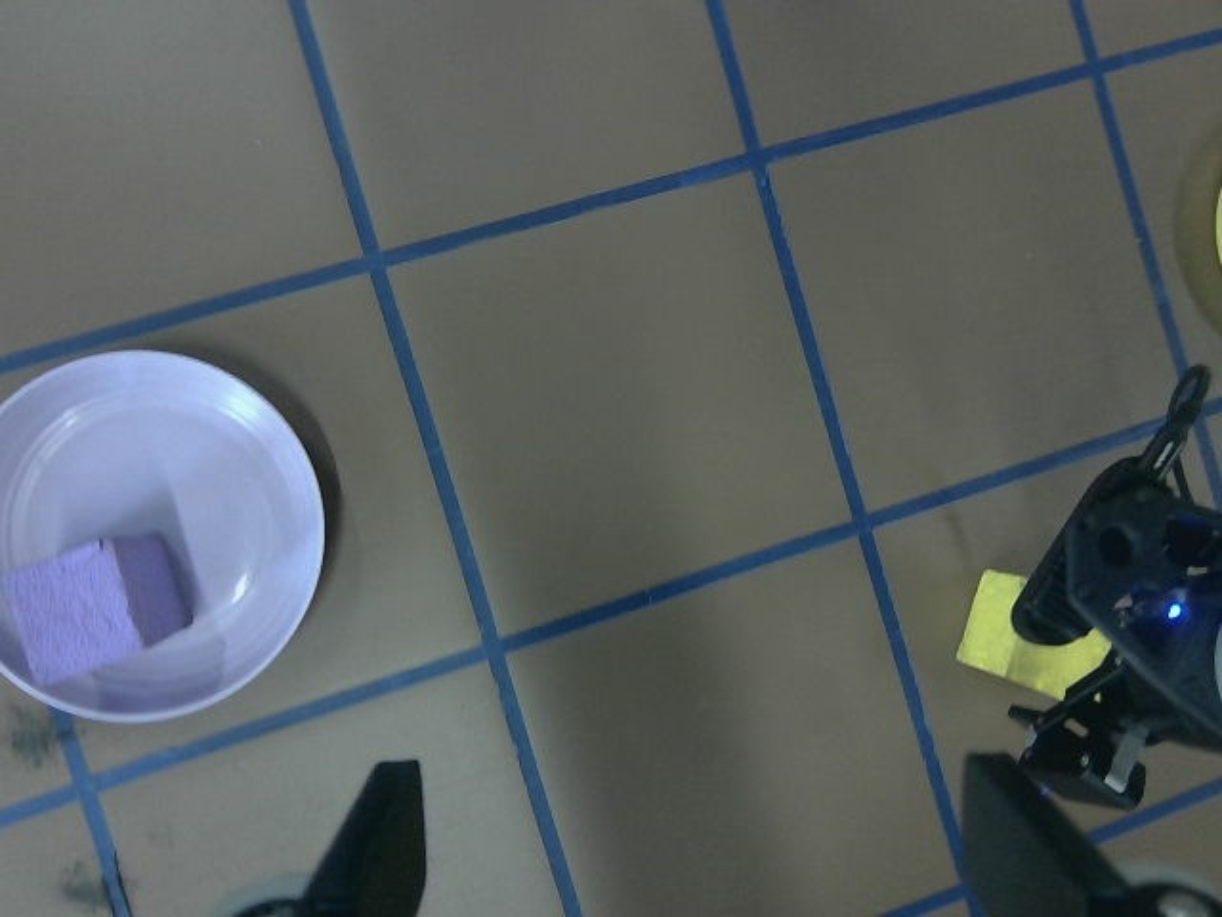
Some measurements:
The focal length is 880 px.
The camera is 537 mm above the table.
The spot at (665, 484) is 0 mm above the table.
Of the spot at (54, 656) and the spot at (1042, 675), the spot at (1042, 675) is lower.
